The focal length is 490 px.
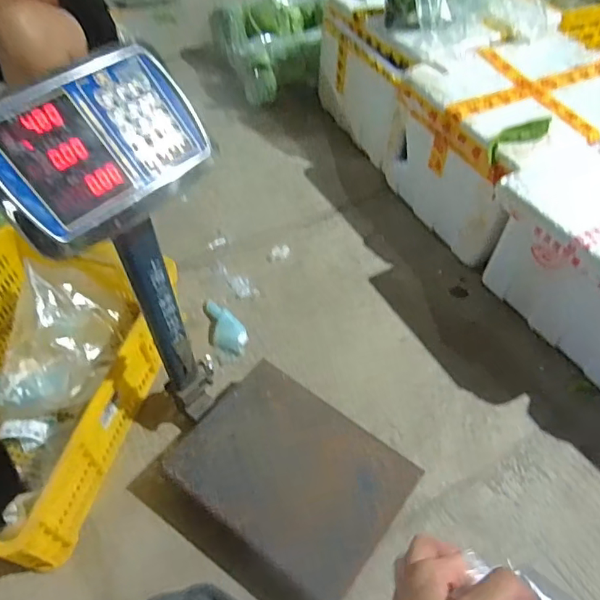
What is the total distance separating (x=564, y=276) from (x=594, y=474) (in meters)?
0.428

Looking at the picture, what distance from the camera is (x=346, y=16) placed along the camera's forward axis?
157.2cm

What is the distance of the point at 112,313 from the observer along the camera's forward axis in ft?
3.813

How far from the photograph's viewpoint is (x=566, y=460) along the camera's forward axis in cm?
99.5

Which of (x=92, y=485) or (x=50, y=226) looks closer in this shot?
(x=50, y=226)

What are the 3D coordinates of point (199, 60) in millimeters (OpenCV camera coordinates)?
(-396, -941, 2094)

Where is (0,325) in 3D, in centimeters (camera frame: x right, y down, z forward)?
(-66.5, 6.2, 113.7)

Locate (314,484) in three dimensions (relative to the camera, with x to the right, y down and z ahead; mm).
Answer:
(28, 348, 890)

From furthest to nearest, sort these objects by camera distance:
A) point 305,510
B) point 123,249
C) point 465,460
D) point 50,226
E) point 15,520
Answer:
1. point 465,460
2. point 305,510
3. point 15,520
4. point 123,249
5. point 50,226

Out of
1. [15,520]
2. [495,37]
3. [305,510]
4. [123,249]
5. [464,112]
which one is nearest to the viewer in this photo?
[123,249]

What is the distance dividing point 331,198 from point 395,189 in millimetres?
202

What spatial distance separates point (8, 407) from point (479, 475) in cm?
97.2

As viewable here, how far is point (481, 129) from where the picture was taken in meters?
1.235

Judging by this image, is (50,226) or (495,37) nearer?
(50,226)

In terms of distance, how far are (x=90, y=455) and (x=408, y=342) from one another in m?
0.736

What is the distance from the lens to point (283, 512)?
86.2cm

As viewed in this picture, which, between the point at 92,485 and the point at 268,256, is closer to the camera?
the point at 92,485

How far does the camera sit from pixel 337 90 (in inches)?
67.20

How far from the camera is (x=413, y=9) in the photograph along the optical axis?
1.385 m

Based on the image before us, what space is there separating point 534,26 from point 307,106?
793 mm

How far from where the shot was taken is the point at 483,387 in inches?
43.76

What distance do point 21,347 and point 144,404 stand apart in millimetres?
271

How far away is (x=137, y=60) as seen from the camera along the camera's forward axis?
596 millimetres
